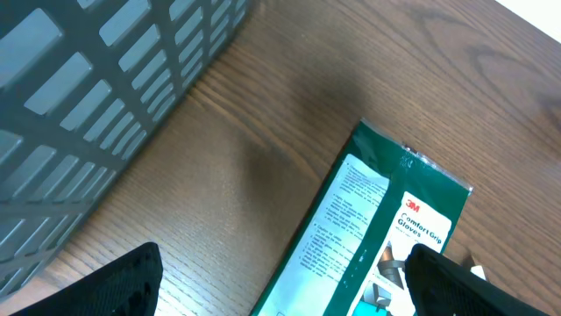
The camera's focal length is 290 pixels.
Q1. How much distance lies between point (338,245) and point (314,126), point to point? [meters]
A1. 0.121 meters.

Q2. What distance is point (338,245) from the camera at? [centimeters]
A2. 26.0 centimeters.

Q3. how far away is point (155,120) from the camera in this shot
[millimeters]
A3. 224 millimeters.

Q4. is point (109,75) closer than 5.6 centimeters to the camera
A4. No.

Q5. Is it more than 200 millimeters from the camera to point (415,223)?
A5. Yes.

